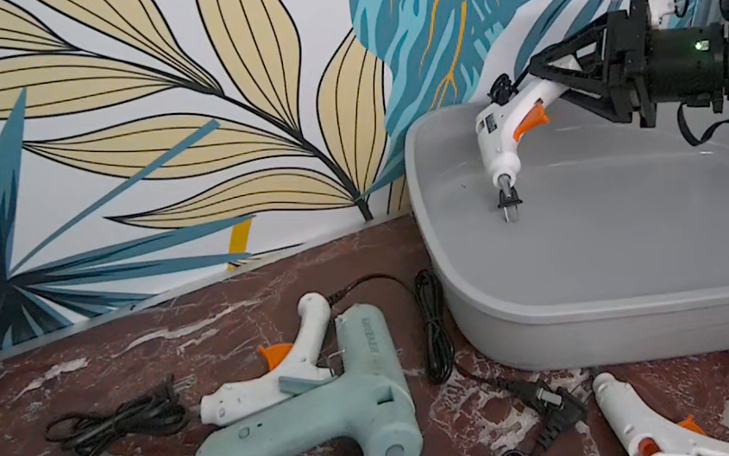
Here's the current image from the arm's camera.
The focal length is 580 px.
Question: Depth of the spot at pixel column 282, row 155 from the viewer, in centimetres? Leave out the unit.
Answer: 61.1

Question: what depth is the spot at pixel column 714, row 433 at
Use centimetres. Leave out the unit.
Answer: 44.1

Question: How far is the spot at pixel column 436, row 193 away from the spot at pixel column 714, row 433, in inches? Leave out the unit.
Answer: 13.6

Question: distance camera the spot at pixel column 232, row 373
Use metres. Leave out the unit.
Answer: 0.520

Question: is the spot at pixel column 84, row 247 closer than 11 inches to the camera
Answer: No.

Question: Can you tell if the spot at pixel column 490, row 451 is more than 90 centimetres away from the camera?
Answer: No.

